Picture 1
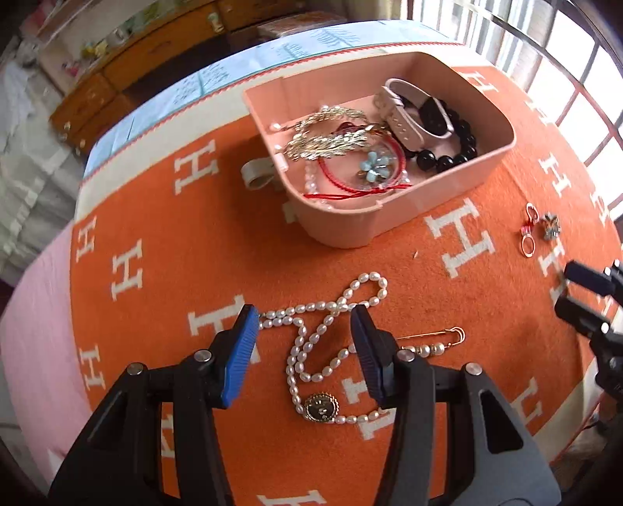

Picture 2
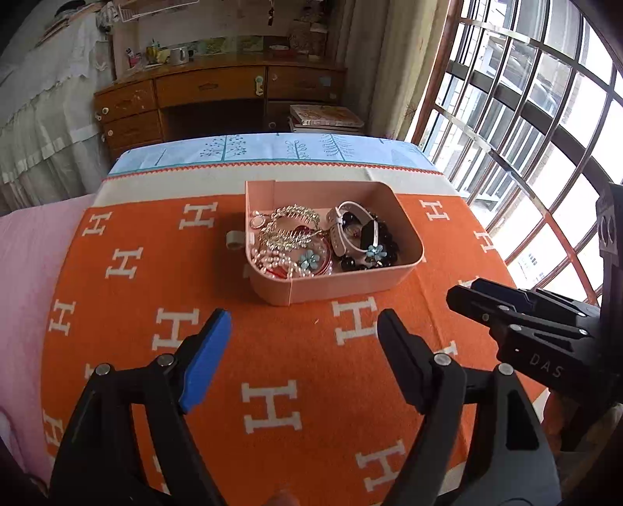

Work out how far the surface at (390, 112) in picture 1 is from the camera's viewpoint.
approx. 5.7 in
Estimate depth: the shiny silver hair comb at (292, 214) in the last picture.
approx. 11.3 in
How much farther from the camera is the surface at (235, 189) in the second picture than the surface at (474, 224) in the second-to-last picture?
7.3 in
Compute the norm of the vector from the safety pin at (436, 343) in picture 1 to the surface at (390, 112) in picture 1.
approx. 6.2 in
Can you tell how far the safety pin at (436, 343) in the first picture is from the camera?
approx. 4.9 in
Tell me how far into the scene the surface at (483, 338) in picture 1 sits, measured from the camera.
approx. 4.7 in
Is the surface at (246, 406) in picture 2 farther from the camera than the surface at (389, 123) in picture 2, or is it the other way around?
the surface at (389, 123) in picture 2
